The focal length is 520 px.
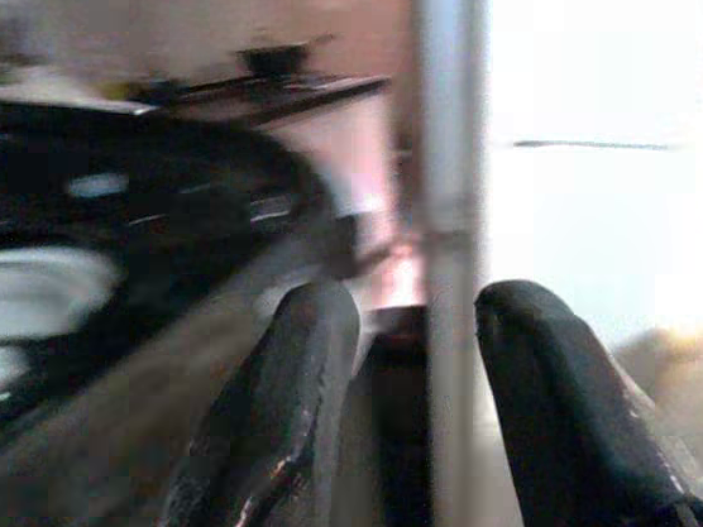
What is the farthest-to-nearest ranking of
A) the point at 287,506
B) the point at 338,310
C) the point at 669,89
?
the point at 669,89, the point at 338,310, the point at 287,506

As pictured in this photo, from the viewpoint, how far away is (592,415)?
2.40 inches

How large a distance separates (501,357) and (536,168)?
0.355 meters

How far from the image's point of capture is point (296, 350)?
7.3 cm

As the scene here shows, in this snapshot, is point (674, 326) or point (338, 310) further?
point (674, 326)

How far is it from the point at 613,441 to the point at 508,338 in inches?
1.16

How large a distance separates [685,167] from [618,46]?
0.102 m

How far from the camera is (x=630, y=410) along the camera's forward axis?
0.202ft

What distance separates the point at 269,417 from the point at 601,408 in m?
0.040

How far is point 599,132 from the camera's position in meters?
0.379

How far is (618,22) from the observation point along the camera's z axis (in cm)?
34.2

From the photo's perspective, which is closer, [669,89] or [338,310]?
[338,310]

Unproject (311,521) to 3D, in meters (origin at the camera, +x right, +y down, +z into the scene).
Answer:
(-0.005, 0.031, 0.062)

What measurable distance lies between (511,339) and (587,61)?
0.350 meters

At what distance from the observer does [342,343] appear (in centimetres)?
8.2

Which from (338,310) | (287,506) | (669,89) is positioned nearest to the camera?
(287,506)

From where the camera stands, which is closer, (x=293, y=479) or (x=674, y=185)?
(x=293, y=479)

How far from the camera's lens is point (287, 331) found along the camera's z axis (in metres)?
0.077

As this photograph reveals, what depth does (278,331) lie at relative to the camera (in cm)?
7.8

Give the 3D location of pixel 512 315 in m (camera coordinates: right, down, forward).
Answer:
(0.027, 0.009, 0.086)

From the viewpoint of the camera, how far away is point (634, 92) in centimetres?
35.7

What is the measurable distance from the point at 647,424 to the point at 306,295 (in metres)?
0.053

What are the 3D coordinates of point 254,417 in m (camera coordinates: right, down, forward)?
(-0.012, 0.019, 0.063)
